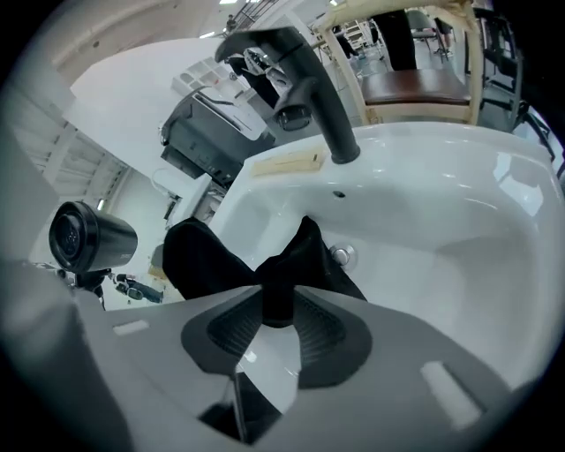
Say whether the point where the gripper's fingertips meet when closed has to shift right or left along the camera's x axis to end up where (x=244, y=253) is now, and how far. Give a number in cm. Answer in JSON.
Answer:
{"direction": "left", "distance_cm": 9.3}

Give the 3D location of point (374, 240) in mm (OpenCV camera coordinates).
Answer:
(190, 36, 235)

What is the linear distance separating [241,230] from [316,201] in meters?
0.219

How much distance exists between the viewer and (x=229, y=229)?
35.4 cm

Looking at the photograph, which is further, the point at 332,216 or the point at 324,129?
the point at 332,216

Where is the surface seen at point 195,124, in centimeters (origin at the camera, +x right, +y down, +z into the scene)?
(-73.8, -86.5, 89.8)

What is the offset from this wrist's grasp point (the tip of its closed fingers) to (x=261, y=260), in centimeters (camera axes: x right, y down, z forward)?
(-4.2, 5.1, 24.8)

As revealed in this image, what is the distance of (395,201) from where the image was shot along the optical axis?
5.88 inches

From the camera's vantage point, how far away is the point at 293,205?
318 millimetres

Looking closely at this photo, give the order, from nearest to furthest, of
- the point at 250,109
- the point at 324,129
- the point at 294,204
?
1. the point at 324,129
2. the point at 294,204
3. the point at 250,109

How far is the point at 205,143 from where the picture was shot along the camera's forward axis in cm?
104.0

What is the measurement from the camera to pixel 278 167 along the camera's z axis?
293mm

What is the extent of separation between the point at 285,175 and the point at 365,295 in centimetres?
28.9

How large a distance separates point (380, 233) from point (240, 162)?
1.328 meters

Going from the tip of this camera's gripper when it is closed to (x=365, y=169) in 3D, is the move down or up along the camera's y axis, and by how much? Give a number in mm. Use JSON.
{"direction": "up", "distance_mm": 131}

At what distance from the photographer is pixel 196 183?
1015 mm

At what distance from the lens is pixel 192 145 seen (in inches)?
41.38

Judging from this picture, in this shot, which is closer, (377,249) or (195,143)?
(377,249)

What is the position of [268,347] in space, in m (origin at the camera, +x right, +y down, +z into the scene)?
(-0.024, 0.274, 0.231)

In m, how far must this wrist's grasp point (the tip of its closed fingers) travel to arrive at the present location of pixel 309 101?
0.202

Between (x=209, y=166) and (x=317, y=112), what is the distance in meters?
1.488

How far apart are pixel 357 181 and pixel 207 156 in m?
1.441

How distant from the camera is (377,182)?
0.502 feet

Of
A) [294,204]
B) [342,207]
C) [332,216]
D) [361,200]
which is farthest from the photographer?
[294,204]

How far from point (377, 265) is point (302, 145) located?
289mm

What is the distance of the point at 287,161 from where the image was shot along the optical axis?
277 mm

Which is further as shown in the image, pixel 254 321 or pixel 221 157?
pixel 221 157
